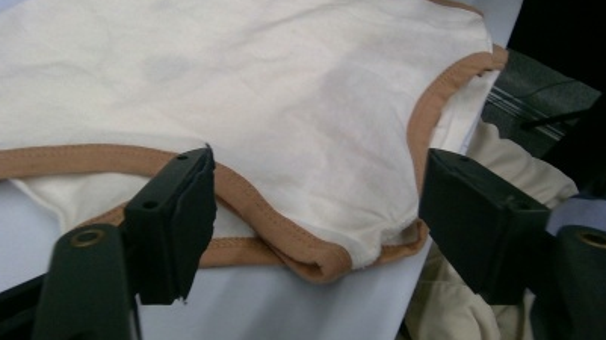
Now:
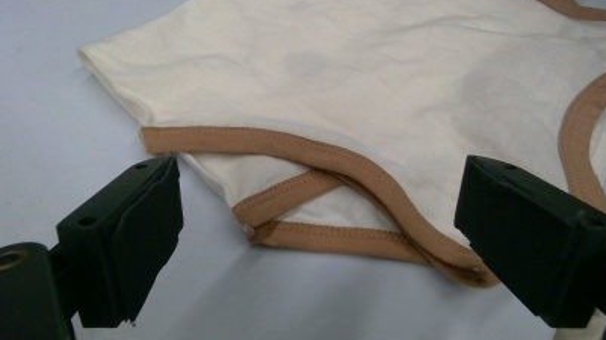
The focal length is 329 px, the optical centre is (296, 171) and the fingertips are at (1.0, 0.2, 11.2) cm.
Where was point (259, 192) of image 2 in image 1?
[99, 215]
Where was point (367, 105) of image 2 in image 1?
[228, 107]
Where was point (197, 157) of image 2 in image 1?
[30, 183]
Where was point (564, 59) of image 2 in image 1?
[419, 50]
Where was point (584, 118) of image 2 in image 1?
[430, 109]
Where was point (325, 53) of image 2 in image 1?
[187, 55]
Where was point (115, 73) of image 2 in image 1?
out of view
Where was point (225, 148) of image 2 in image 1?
[64, 170]
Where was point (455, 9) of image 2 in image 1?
[324, 2]
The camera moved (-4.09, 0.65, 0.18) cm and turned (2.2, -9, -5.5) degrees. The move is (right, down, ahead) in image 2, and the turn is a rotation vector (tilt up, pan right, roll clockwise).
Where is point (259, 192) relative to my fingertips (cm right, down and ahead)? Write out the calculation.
Same point in image 1: (99, 215)
Lens distortion: small
With the camera's turn undone = (99, 215) rotated by (-2.2, 9, 5.5) degrees = (159, 209)
Disparity in x = 159 − 259 = -100 px
Pixels from centre = 159 − 296 = -137 px
Depth = (focal length × move right − pixels from centre × move ahead) ÷ disparity = (329 × (-4.09) − (-137) × 0.18) ÷ (-100) = (-1345.61 − (-24.66)) ÷ (-100) = -1320.95 ÷ (-100) = 13.2 cm
Right of the camera = (x − centre x) × depth ÷ focal length = (259 − 296) × 13.2 ÷ 329 = -1.5 cm
Down from the camera = (y − centre y) × depth ÷ focal length = (192 − 171) × 13.2 ÷ 329 = 0.8 cm
Offset = (right, down, depth) − fingertips = (-1.5, 0.8, 13.2) − (1.0, 0.2, 11.2) = (-2.5, 0.6, 2.0) cm
Would the fingertips close on that exact spot? no
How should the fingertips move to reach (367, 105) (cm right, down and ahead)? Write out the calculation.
Same point in image 1: (228, 107)
Lens distortion: small
With the camera's turn undone = (228, 107) rotated by (-2.2, 9, 5.5) degrees = (286, 117)
Disparity in x = 286 − 367 = -81 px
Pixels from centre = 286 − 296 = -10 px
Depth = (focal length × move right − pixels from centre × move ahead) ÷ disparity = (329 × (-4.09) − (-10) × 0.18) ÷ (-81) = (-1345.61 − (-1.8)) ÷ (-81) = -1343.81 ÷ (-81) = 16.6 cm
Right of the camera = (x − centre x) × depth ÷ focal length = (367 − 296) × 16.6 ÷ 329 = 3.6 cm
Down from the camera = (y − centre y) × depth ÷ focal length = (105 − 171) × 16.6 ÷ 329 = -3.3 cm
Offset = (right, down, depth) − fingertips = (3.6, -3.3, 16.6) − (1.0, 0.2, 11.2) = (2.6, -3.5, 5.4) cm
Would the fingertips close on that exact spot? no
